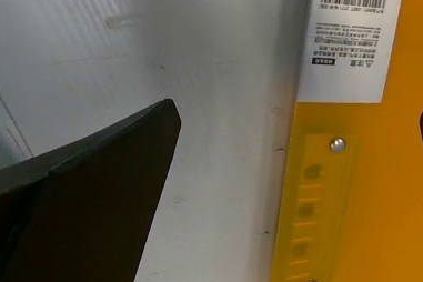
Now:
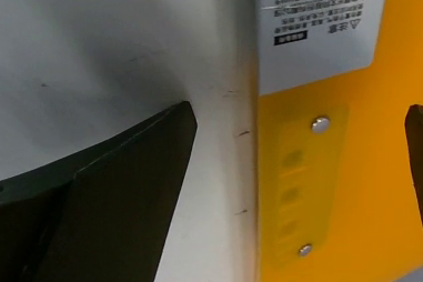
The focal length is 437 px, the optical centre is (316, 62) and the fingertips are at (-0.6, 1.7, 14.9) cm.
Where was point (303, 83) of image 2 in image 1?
[328, 101]
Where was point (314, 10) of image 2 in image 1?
[341, 45]
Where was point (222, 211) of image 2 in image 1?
[248, 226]
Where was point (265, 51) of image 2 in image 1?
[305, 67]
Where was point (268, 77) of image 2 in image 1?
[304, 88]
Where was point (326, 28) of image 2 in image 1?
[349, 61]
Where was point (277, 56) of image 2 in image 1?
[312, 72]
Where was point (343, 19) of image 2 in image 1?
[361, 57]
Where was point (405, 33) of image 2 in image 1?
[409, 87]
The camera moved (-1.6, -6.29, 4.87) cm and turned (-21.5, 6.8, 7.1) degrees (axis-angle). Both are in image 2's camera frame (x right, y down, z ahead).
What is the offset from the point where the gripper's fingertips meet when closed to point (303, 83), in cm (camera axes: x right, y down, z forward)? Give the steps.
In image 1: (328, 101)
Lens distortion: small
Corrected for the turn = (328, 101) rotated by (21.5, -6.8, -7.1) degrees = (269, -65)
Parallax in y = -65 - 83 = -148 px
Pixels from centre = -65 - 62 = -127 px
Depth = (focal length * move down - pixels from centre * move ahead) / parallax = (437 * (-6.29) - (-127) * 4.87) / (-148) = (-2748.73 - (-618.49)) / (-148) = -2130.24 / (-148) = 14.4 cm
Right of the camera = (x - centre x) * depth / focal length = (303 - 316) * 14.4 / 437 = -0.4 cm
Down from the camera = (y - centre y) * depth / focal length = (83 - 62) * 14.4 / 437 = 0.7 cm
From the fingertips = (right, down, depth) - fingertips = (-0.4, 0.7, 14.4) - (-0.6, 1.7, 14.9) = (0.2, -1.0, -0.5) cm
Between the fingers? maybe
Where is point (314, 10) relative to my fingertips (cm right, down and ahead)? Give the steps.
In image 1: (341, 45)
Lens distortion: small
Corrected for the turn = (341, 45) rotated by (21.5, -6.8, -7.1) degrees = (275, -130)
Parallax in y = -130 - 10 = -140 px
Pixels from centre = -130 - 62 = -192 px
Depth = (focal length * move down - pixels from centre * move ahead) / parallax = (437 * (-6.29) - (-192) * 4.87) / (-140) = (-2748.73 - (-935.04)) / (-140) = -1813.69 / (-140) = 13.0 cm
Right of the camera = (x - centre x) * depth / focal length = (314 - 316) * 13.0 / 437 = -0.1 cm
Down from the camera = (y - centre y) * depth / focal length = (10 - 62) * 13.0 / 437 = -1.5 cm
From the fingertips = (right, down, depth) - fingertips = (-0.1, -1.5, 13.0) - (-0.6, 1.7, 14.9) = (0.5, -3.2, -1.9) cm
Between the fingers? no
